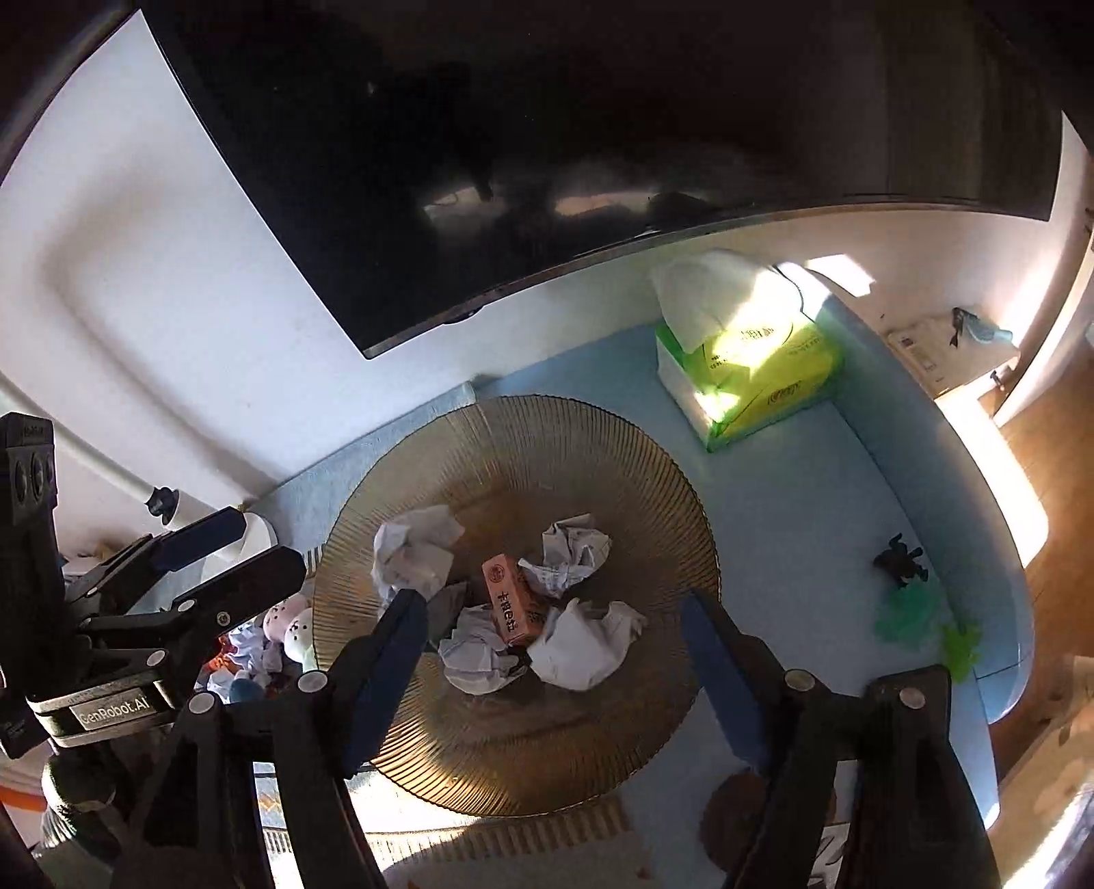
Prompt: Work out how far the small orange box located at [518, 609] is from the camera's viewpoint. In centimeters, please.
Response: Roughly 24.6 cm from the viewpoint.

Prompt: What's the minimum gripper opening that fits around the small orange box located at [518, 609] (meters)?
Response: I'd say 0.026 m.

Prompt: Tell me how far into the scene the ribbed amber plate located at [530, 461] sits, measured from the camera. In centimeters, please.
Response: 31.0 cm, roughly.

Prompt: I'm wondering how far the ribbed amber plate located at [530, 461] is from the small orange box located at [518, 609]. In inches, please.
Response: They're about 4.4 in apart.

